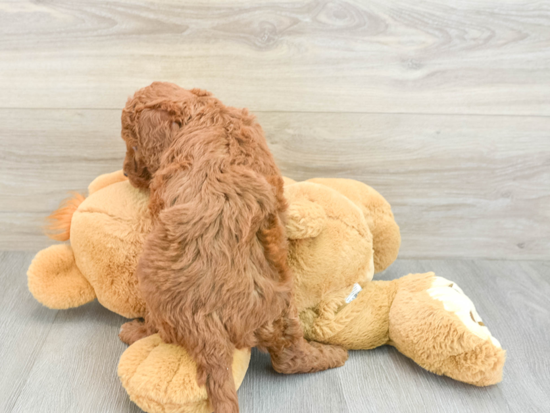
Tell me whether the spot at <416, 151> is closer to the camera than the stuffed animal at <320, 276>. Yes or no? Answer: No.
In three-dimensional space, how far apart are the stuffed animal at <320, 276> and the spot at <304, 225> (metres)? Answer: Straight line: 0.072 m.
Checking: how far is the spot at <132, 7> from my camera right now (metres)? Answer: 0.784 m from the camera.
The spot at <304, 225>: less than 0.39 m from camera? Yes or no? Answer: No.
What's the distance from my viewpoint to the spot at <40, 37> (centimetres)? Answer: Around 80.5 cm.
